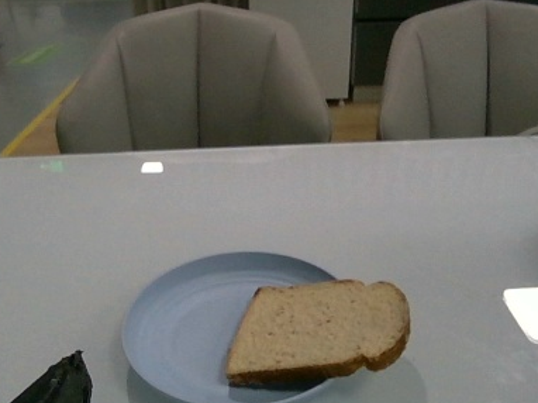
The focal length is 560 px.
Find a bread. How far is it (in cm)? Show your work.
Position in the image: (323, 330)
Edges: (234, 338), (408, 324)
Span in pixels = √((408 - 234)² + (338 - 324)²) = 175 px
True span ≈ 13.6 cm
Distance from the camera = focal length · true span / span in pixels = 560 · 13.6 / 175 = 43.5 cm
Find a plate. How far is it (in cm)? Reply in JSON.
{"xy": [182, 323], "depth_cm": 50.1}
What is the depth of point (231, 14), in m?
1.029
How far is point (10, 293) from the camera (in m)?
0.560
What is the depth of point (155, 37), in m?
1.010
